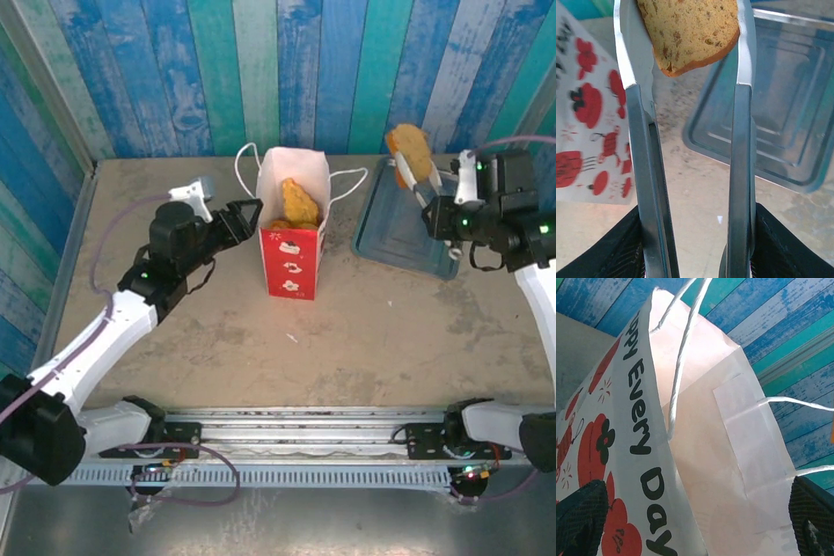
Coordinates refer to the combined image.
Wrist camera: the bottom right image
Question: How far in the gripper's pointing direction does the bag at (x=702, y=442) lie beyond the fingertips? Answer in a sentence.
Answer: It's 156 mm.

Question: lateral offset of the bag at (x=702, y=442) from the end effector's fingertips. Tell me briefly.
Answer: Looks like 5 mm right.

